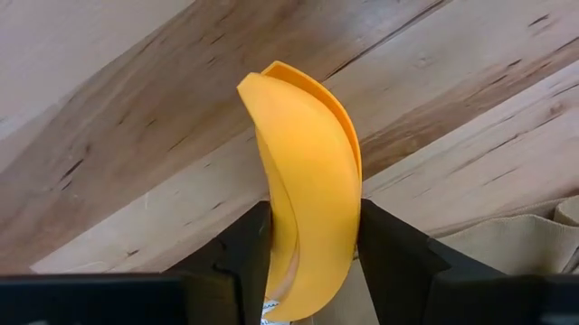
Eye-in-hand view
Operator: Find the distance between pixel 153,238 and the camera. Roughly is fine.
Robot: Roughly 12 cm.
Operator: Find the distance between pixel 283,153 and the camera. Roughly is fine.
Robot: Roughly 9 cm.
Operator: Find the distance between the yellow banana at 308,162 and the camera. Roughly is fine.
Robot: Roughly 9 cm.
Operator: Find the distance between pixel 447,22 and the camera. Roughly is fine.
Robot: Roughly 10 cm.
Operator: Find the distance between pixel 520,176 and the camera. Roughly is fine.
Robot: Roughly 13 cm.
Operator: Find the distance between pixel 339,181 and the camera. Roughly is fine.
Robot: Roughly 9 cm.
